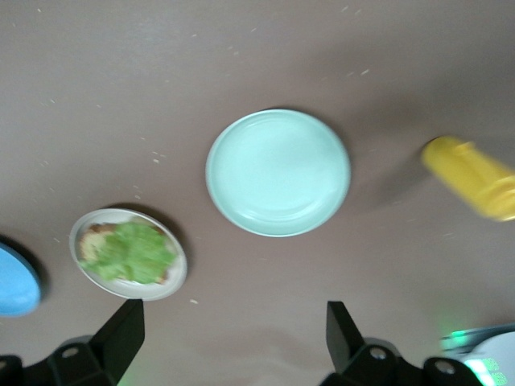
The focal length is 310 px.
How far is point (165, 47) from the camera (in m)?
0.399
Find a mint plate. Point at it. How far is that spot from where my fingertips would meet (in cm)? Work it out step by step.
Where the fingertips would meet: at (239, 307), depth: about 16.4 cm
Mint plate: at (278, 173), depth: about 46.5 cm
Ahead = object depth - fingertip depth = 46.5 - 16.4 = 30.1 cm
Right of the fingertips: about 3.8 cm
Down from the fingertips: about -9.1 cm
Straight-line distance = sqrt(ahead^2 + right^2 + down^2) = sqrt(30.1^2 + 3.8^2 + (-9.1)^2) = 31.7 cm
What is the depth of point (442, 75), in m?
0.389
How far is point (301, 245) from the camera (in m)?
0.530
